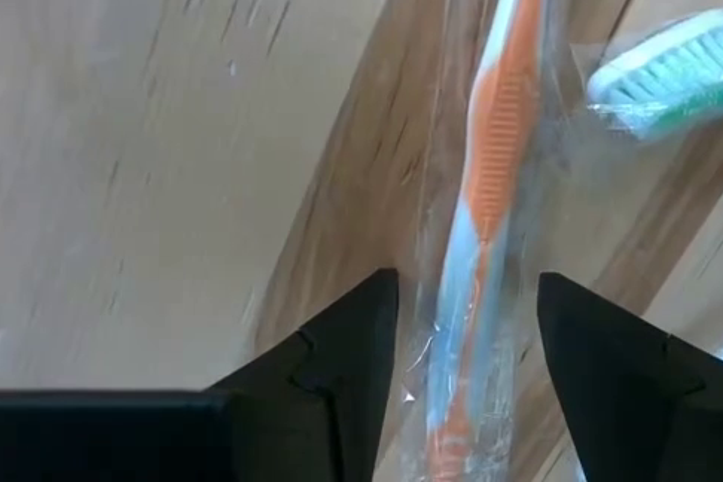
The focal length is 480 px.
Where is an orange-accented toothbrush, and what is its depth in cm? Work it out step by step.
Position in the image: (502, 110)
Edges: (455, 207), (509, 216)
Size in pixels = sqrt((509 - 455)^2 + (216 - 207)^2) = 55 px
Physical size: about 1.1 cm
Distance from the camera = focal length * physical size / size in pixels = 480 * 1.1 / 55 = 9.6 cm
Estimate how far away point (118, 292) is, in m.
0.09
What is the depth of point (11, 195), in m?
0.09
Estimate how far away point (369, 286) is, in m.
0.10
